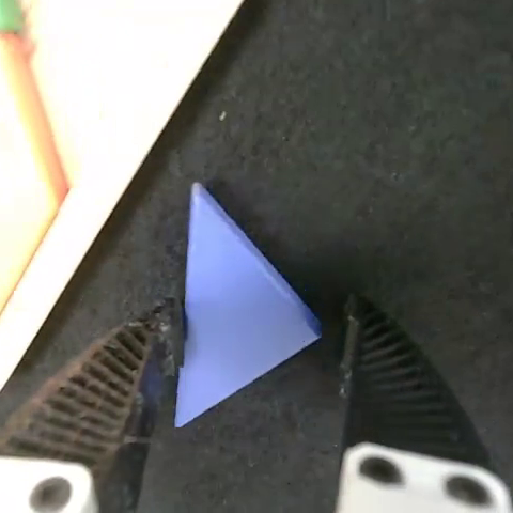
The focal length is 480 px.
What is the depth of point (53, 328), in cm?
13.0
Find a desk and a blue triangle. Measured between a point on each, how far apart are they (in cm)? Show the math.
Desk: at (412, 108), depth ≈ 10.7 cm
Blue triangle: at (236, 310), depth ≈ 12.3 cm
Gap across the image ≈ 6.0 cm
Depth gap = 12.3 - 10.7 = 1.6 cm
Straight-line distance = √(gap across the image² + depth gap²) = √(6.0² + 1.6²) = 6.2 cm
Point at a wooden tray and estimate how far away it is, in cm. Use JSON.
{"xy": [122, 119], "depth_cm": 10.6}
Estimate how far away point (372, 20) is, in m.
0.100
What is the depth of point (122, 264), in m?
0.122
